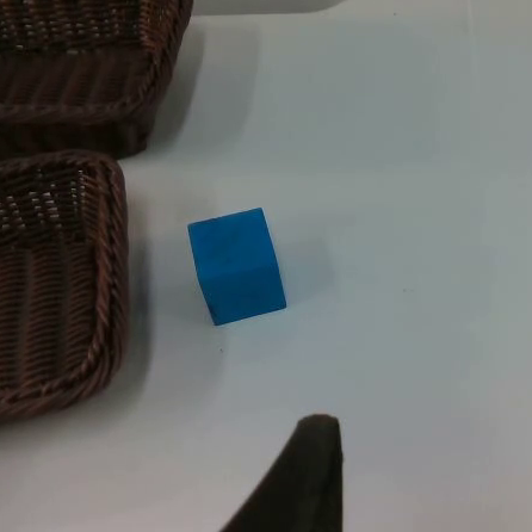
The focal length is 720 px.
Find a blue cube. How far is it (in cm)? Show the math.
Location: (233, 248)
Opposite edges: (223, 216), (249, 317)
Size in the image = √((249 - 223)² + (317 - 216)²) = 104 px
Real size ≈ 6.7 cm
Depth = focal length · real size / size in the image = 720 · 6.7 / 104 = 46.4 cm
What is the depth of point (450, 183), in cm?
55.2
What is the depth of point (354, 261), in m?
0.505
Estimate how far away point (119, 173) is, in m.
0.477
